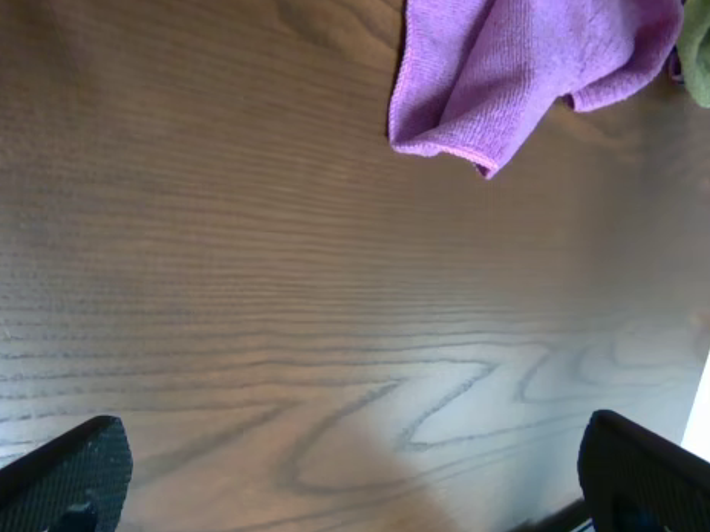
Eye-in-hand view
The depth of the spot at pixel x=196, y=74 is 19 centimetres.
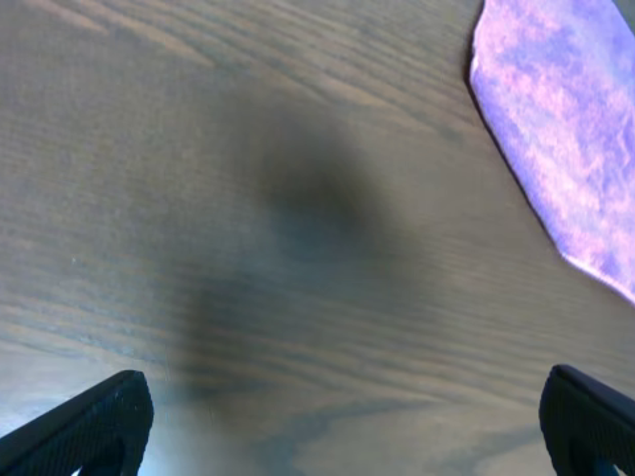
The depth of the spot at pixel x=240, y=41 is 28 centimetres.
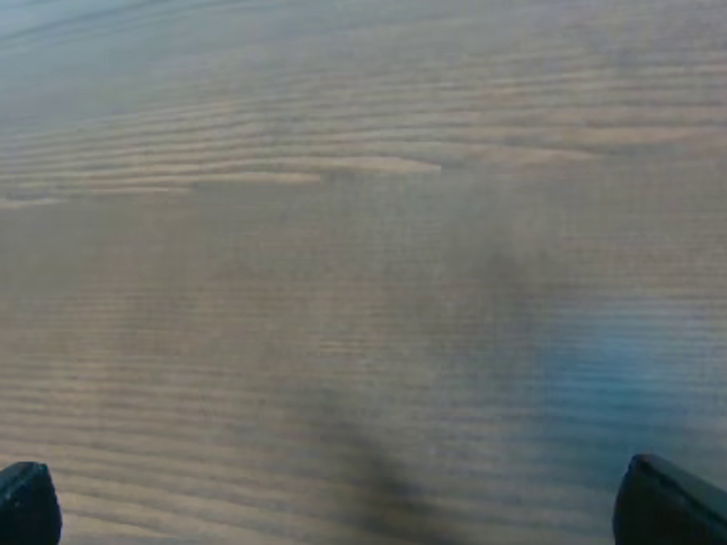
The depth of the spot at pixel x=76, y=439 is 25 centimetres.
